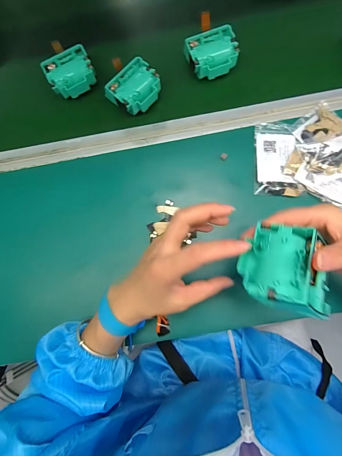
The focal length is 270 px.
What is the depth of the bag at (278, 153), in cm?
41.1
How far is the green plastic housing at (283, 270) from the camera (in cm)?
25.9
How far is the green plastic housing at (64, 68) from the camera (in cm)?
43.8
